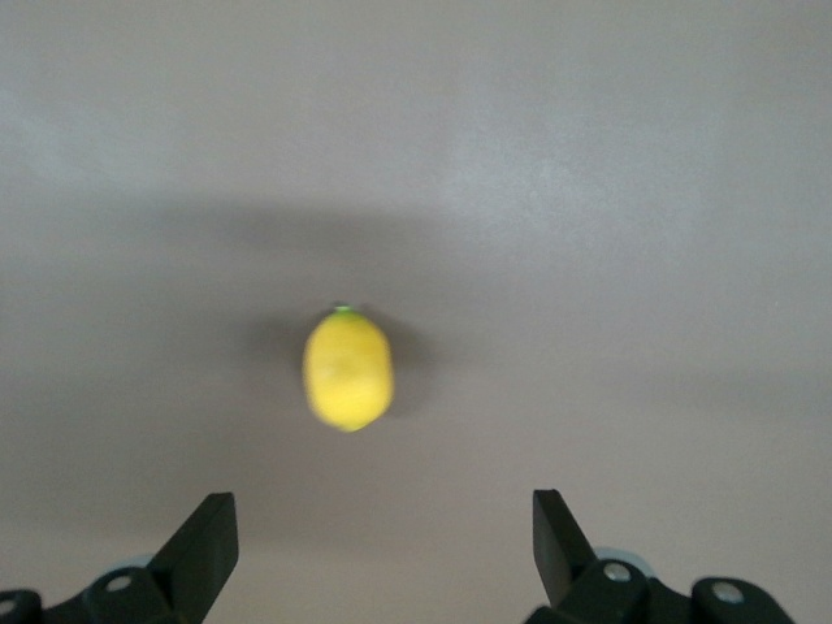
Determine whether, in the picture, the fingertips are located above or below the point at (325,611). above
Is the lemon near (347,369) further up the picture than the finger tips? yes
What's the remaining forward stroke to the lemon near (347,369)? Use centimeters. 19.0 cm
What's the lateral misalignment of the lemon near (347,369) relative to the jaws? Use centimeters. 3.7 cm left
